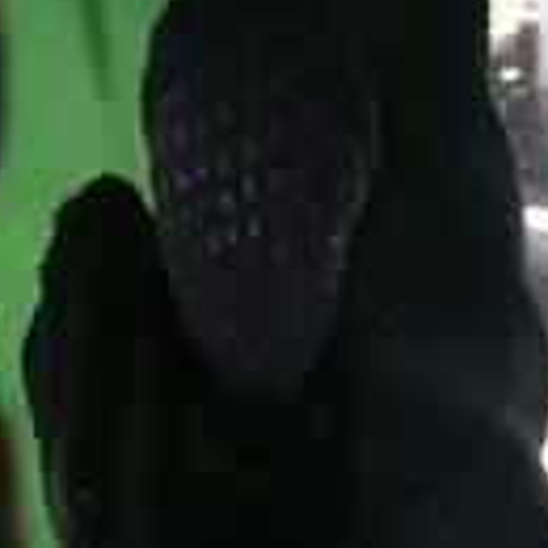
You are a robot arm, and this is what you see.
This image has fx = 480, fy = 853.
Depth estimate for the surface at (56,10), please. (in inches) 32.9
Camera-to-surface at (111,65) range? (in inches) 36.1
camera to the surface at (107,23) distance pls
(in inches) 35.3
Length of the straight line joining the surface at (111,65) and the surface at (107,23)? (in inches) 1.8
